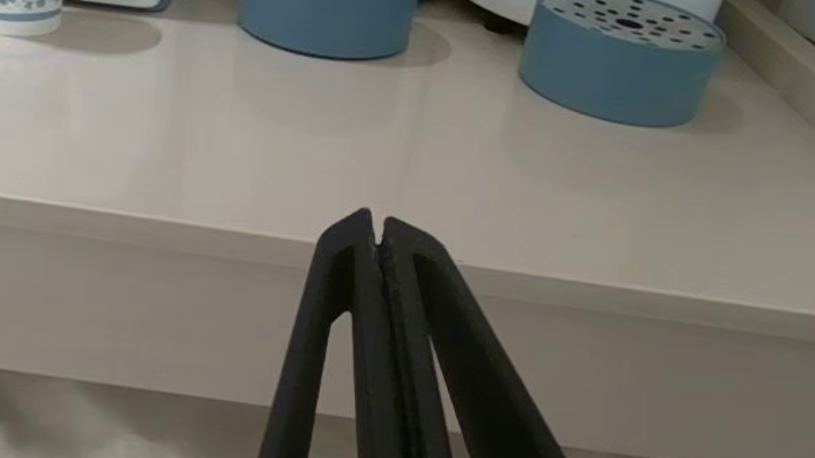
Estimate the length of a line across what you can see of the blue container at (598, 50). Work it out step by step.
True size ~ 11.3 cm
Edge pixels: (528, 32), (709, 80)
Apparent size = sqrt((709 - 528)**2 + (80 - 32)**2) = 187 px
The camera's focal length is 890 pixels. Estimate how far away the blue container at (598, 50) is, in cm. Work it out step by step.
Distance from the camera = focal length * true size / apparent size = 890 * 11.3 / 187 = 53.8 cm
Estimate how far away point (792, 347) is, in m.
0.393
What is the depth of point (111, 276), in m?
0.398
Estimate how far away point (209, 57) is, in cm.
54.5
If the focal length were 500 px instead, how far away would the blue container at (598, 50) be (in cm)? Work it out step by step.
Distance from the camera = focal length * true size / apparent size = 500 * 11.3 / 187 = 30.2 cm
